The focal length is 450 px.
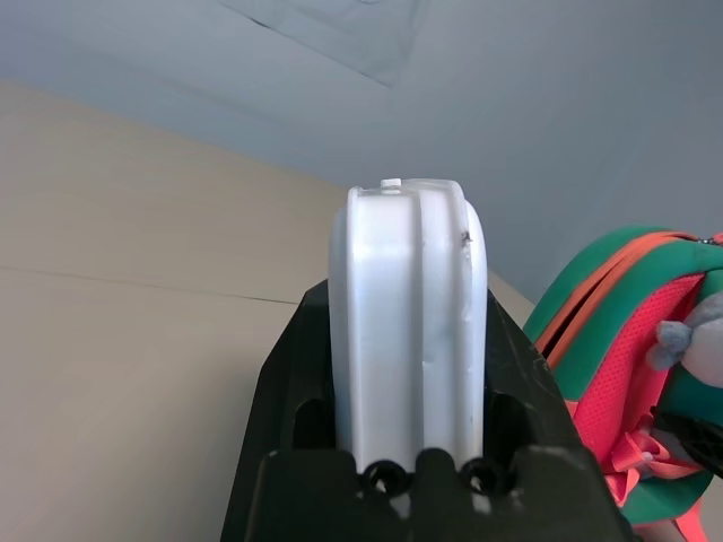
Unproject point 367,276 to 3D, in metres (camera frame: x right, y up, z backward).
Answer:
(0.001, -0.001, -0.073)

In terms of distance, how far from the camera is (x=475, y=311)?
73 mm

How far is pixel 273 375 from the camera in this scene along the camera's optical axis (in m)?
0.082

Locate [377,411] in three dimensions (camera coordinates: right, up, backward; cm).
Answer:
(0.3, -2.3, -7.3)

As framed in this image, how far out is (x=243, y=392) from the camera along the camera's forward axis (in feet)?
1.113

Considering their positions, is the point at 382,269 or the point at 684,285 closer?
the point at 382,269

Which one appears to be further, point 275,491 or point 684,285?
point 684,285

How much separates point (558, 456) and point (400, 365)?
26 mm

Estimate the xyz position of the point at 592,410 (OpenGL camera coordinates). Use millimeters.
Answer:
(155, -93, -299)

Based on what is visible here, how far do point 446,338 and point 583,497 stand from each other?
0.028 meters

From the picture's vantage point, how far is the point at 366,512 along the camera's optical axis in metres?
0.057

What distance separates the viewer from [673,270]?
29.3 cm

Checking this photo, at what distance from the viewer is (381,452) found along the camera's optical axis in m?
0.074

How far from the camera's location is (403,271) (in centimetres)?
7.2

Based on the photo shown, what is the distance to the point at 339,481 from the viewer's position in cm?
6.1

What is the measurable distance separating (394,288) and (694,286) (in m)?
0.304

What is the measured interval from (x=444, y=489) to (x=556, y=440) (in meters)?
0.019

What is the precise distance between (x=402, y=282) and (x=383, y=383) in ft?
0.055

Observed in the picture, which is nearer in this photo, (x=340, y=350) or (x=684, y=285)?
(x=340, y=350)

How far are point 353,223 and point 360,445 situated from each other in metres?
0.037

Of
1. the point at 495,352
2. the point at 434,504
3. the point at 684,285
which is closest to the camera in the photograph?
the point at 434,504

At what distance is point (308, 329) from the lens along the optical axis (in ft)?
0.303

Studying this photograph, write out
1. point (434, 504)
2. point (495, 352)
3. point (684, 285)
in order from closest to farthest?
point (434, 504) < point (495, 352) < point (684, 285)
